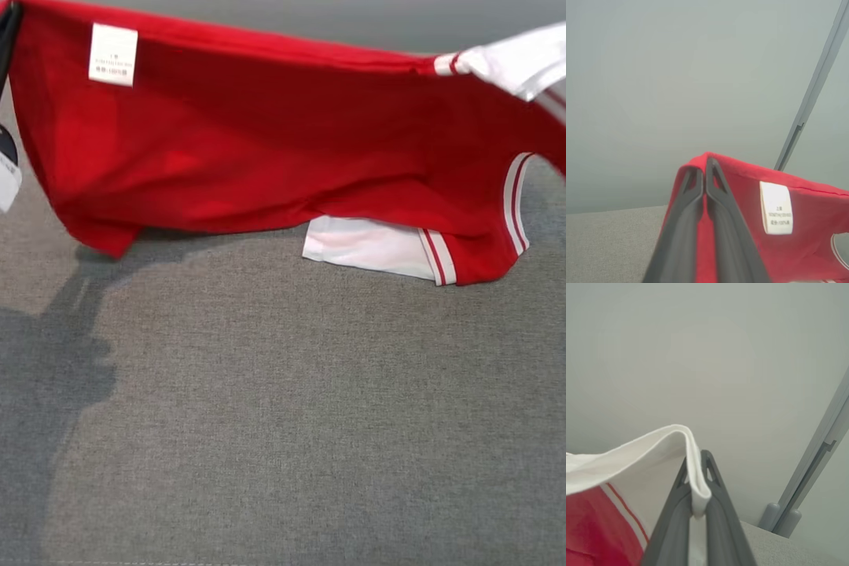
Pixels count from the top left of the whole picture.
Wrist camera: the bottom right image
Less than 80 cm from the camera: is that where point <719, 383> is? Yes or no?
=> Yes.
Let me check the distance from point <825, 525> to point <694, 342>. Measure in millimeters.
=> 680 mm.
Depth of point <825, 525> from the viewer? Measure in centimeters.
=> 62.2 cm.
